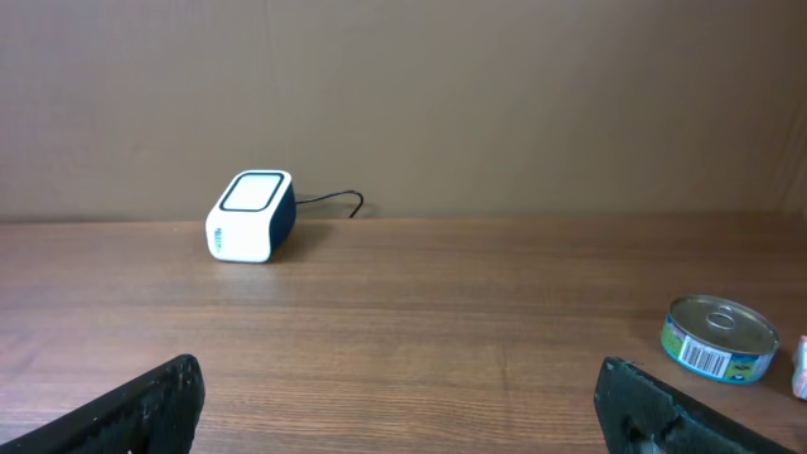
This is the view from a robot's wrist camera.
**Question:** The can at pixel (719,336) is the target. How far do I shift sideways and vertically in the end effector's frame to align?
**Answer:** right: 25.9 cm; down: 14.8 cm

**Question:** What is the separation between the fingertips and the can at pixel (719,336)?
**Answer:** 35.5 cm

